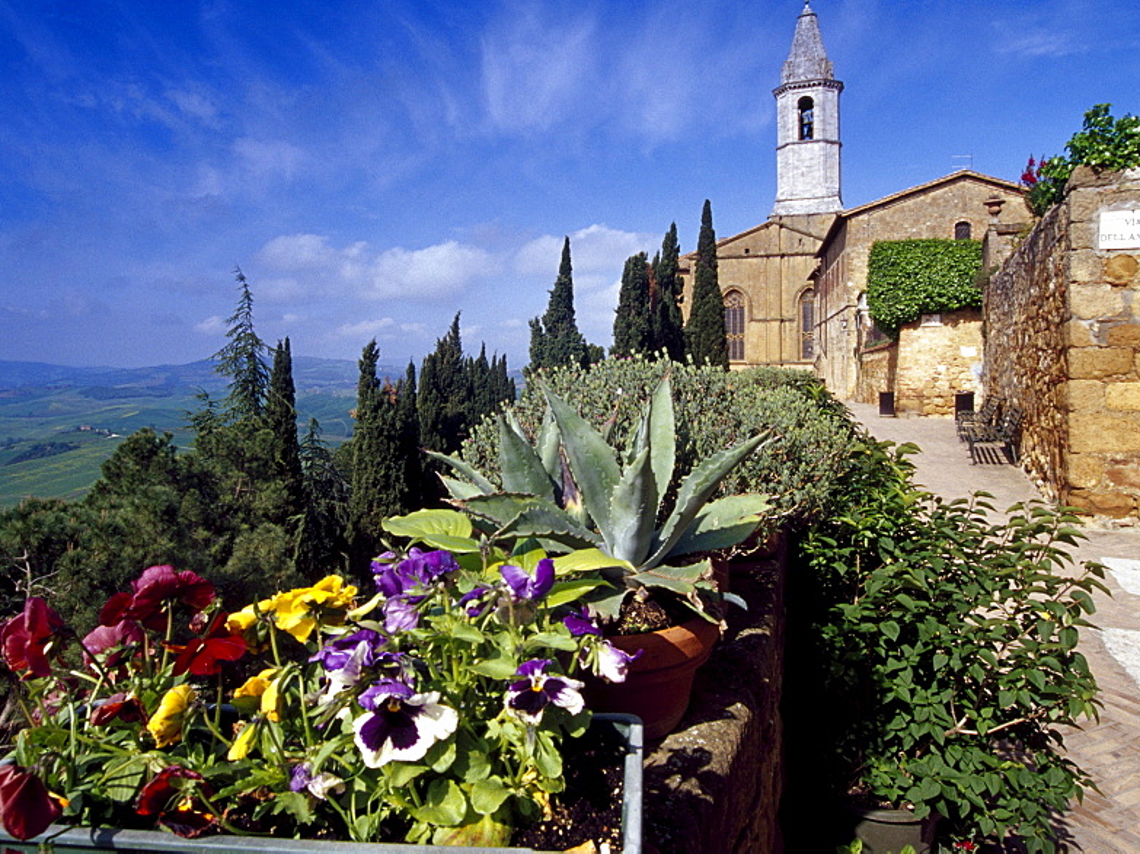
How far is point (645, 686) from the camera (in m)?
1.54
